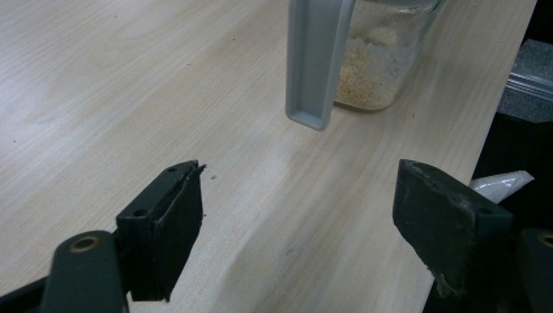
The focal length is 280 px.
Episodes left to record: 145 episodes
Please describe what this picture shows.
The picture shows a light wood-grain surface viewed between two dark gripper fingers, with a clear container holding pale, grainy contents and a grey plastic piece near the top.
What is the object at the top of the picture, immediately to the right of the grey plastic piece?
It is a clear container with pale, grainy contents at the bottom.
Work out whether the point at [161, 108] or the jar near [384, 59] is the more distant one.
point at [161, 108]
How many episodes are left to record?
There are 145 episodes left to record.
